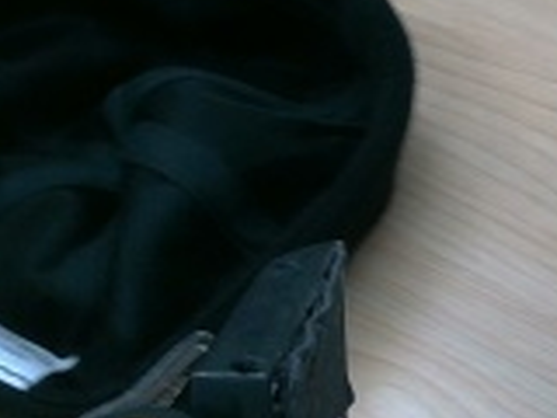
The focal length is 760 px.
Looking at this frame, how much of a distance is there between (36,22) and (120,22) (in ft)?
0.10

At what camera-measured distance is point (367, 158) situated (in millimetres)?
210

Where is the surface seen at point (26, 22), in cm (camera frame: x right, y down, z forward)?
(-8.8, -6.7, 30.6)

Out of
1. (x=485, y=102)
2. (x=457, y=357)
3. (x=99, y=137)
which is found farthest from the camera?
(x=99, y=137)

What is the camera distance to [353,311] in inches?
8.50

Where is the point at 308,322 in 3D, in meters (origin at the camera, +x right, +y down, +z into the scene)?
(0.003, 0.012, 0.083)

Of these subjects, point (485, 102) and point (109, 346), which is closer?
point (109, 346)

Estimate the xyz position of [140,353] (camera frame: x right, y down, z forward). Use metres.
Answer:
(-0.037, 0.041, 0.226)

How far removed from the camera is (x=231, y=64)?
29.5 centimetres

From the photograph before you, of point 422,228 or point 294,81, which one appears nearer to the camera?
point 422,228

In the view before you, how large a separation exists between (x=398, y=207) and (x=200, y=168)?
0.06m

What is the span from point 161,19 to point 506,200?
0.15m

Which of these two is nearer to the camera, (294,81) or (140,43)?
(294,81)

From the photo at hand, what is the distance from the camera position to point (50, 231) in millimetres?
252

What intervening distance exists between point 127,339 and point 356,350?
0.214ft

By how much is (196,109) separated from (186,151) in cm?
1.4

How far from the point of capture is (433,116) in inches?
10.46

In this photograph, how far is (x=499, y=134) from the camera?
248mm

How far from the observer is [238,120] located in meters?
0.24

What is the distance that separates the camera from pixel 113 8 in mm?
301

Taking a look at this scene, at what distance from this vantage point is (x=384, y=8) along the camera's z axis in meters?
0.23

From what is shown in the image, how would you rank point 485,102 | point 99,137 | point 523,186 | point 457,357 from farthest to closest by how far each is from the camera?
point 99,137 > point 485,102 > point 523,186 > point 457,357
